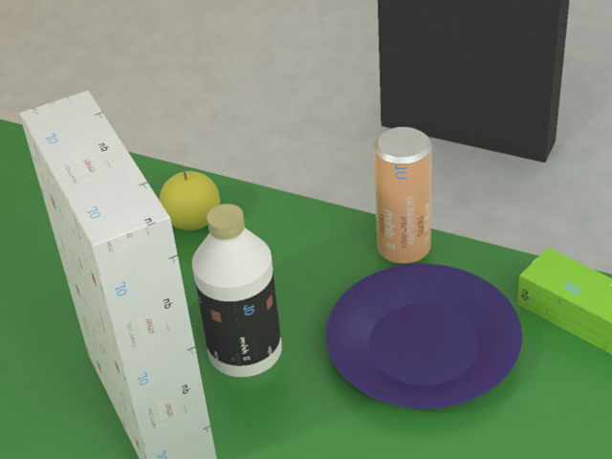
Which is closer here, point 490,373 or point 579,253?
point 490,373

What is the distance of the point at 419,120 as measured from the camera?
277.7 cm

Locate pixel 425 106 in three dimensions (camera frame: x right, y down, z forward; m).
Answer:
(0.279, -0.288, 2.743)

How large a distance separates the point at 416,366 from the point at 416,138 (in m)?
0.209

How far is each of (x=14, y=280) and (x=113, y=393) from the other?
0.741ft

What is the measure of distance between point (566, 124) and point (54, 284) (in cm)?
188.6

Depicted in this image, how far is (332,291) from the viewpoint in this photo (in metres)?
1.127

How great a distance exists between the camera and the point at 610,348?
1041mm

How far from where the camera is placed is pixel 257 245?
3.249 feet

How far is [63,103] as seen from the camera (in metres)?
0.902

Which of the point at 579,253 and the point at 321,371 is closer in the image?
the point at 321,371

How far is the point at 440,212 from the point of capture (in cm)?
260.1

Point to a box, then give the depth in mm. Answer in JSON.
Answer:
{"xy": [121, 277], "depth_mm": 809}

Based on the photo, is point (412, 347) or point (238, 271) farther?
point (412, 347)

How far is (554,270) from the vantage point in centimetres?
107.2

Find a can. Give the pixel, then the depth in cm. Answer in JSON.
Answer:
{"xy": [403, 194], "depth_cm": 108.2}

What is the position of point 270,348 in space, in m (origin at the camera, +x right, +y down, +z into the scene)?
(-0.032, 0.106, 1.046)

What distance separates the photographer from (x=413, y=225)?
1.109m

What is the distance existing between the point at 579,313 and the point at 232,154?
1.826 metres
